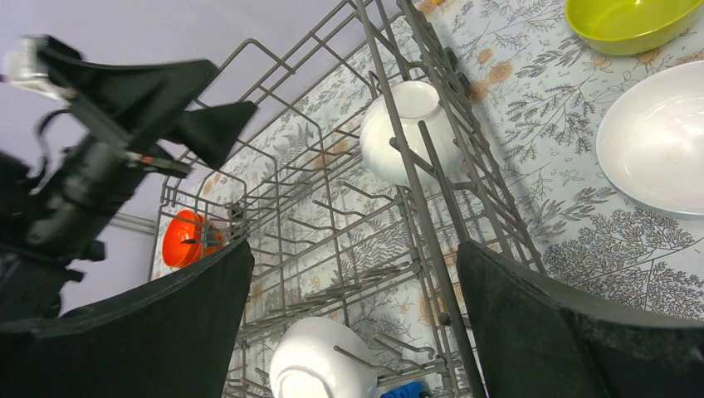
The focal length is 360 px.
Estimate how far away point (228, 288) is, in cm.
12.2
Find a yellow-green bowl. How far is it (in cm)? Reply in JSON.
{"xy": [624, 26], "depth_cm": 35.4}
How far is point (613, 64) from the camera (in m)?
0.357
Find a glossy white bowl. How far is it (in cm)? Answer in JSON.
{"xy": [311, 371], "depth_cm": 32.2}
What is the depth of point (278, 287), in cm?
57.6
